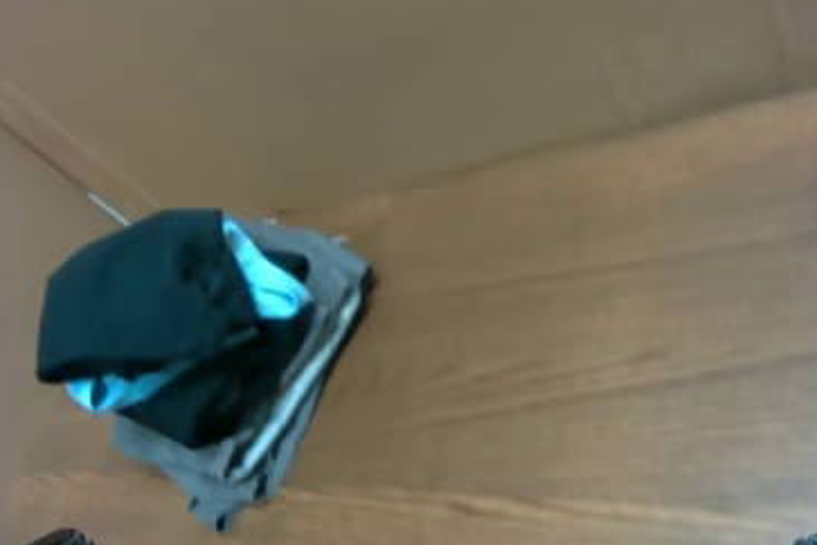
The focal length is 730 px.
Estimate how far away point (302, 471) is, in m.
0.68
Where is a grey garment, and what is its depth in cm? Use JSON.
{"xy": [230, 474], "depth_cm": 67.1}
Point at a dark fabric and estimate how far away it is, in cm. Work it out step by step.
Pixel: (149, 298)
Endpoints: (40, 316), (239, 274)
Size in the image = sqrt((239 - 40)**2 + (316 - 274)**2) = 203 px
True size ~ 17.7 cm
Depth = focal length * true size / size in the image = 730 * 17.7 / 203 = 63.7 cm
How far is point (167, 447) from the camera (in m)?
0.71
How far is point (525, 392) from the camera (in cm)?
59.7
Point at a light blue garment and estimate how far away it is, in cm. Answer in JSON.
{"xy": [280, 296], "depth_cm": 69.2}
